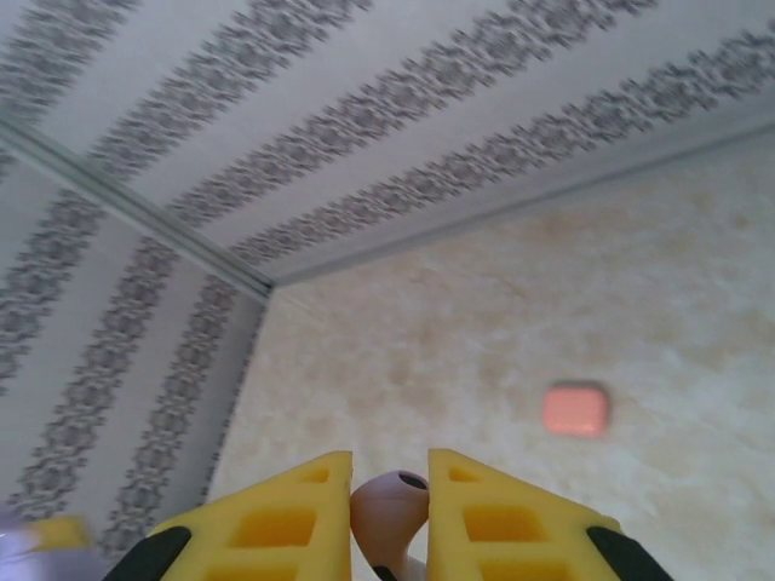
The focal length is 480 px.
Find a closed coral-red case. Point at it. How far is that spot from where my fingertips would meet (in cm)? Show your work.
Where the fingertips would meet: pixel (391, 475), depth ≈ 9.3 cm
Closed coral-red case: pixel (574, 409), depth ≈ 43.9 cm
Ahead = object depth − fingertip depth = 43.9 − 9.3 = 34.6 cm
Right of the fingertips ≈ 17.2 cm
Down from the fingertips ≈ 7.0 cm
Total distance = √(ahead² + right² + down²) = √(34.6² + 17.2² + 7.0²) = 39.3 cm
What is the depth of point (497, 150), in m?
0.579
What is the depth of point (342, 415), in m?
0.649
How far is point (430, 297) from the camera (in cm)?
65.0
